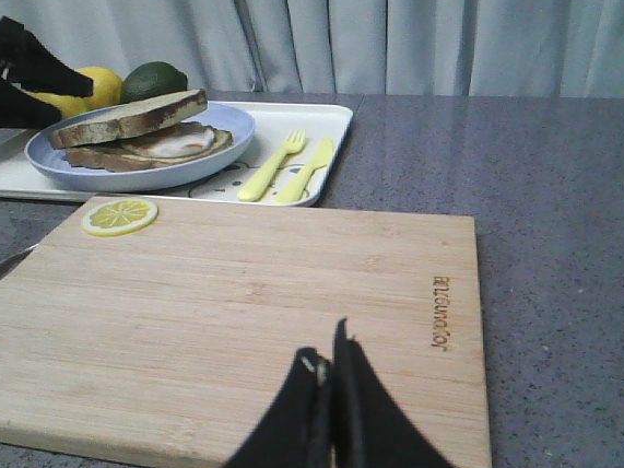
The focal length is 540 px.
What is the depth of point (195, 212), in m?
0.447
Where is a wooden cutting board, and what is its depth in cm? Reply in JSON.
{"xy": [140, 349], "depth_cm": 31.2}
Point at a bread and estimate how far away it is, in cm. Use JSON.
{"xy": [140, 117], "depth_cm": 48.6}
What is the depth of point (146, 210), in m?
0.446
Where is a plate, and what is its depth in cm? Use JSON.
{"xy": [232, 119], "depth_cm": 61.8}
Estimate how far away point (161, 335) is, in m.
0.322
